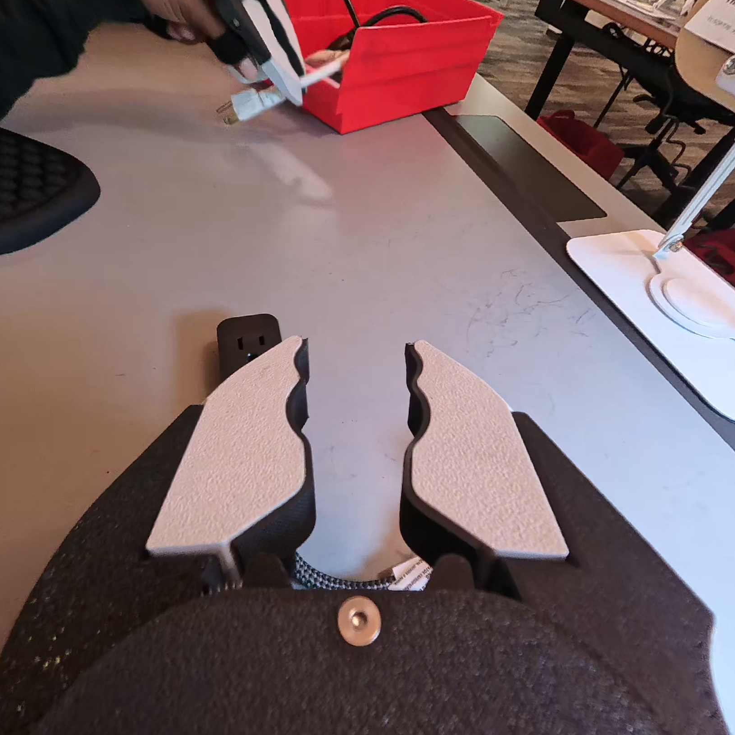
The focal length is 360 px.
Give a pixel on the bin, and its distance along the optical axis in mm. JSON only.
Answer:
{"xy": [397, 59], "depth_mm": 413}

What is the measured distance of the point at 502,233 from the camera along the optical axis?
0.38 m

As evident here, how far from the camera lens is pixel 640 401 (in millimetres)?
286

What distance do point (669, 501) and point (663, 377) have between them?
0.368 ft

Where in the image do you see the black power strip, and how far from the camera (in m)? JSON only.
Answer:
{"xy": [249, 338], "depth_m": 0.222}

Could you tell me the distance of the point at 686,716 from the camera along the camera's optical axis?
45mm

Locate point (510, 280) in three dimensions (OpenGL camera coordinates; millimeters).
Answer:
(133, 81, -343)

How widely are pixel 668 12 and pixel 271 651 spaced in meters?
2.40

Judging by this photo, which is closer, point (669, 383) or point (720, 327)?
point (669, 383)

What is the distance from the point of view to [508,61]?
330.0 centimetres

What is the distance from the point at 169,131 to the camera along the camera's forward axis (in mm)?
381

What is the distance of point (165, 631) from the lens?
4.8 centimetres

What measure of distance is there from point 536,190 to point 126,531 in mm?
524

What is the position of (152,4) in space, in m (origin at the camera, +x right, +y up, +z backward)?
(-0.179, 0.300, -0.299)

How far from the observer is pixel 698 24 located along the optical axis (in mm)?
279

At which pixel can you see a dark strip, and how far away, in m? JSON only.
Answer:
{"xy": [514, 176], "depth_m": 0.464}

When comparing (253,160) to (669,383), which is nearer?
(669,383)

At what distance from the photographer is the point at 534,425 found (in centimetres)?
8.9

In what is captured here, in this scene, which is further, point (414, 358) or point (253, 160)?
point (253, 160)

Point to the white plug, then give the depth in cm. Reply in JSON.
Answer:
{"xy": [246, 103], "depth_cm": 37.2}

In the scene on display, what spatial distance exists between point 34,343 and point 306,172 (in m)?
0.29
